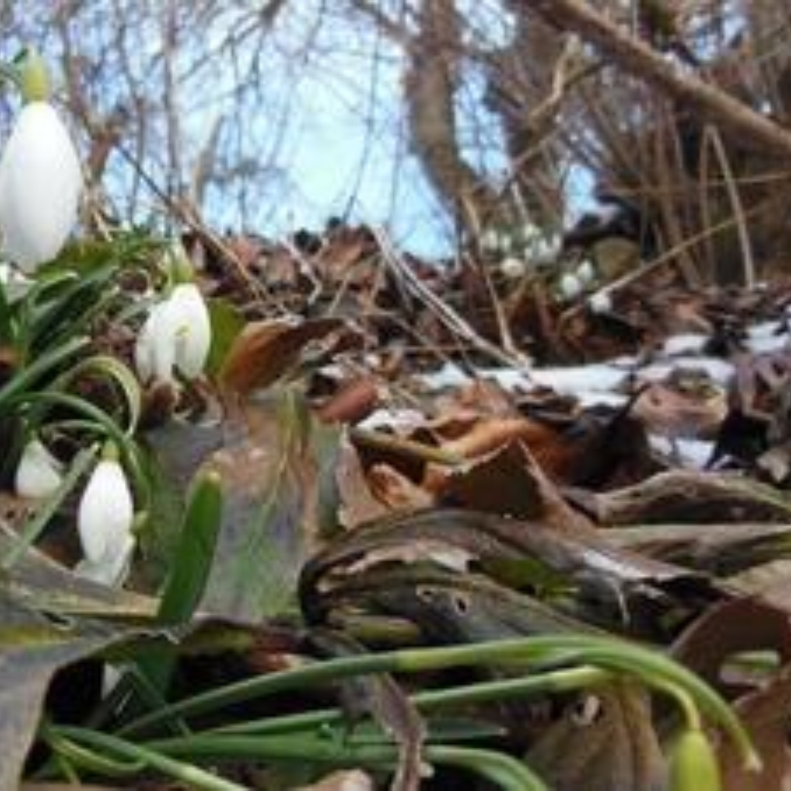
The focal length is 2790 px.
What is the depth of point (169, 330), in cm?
56.4
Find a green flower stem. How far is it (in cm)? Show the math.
Position in the image: (477, 656)
Endpoints: (120, 733), (687, 670)
Size in the image = √((687 - 120)² + (733 - 670)²) = 570 px
Actual size ≈ 8.3 cm
Distance from the camera = focal length · actual size / size in the image = 2790 · 8.3 / 570 = 40.6 cm
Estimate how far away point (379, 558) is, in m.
0.483
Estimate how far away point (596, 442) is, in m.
0.654
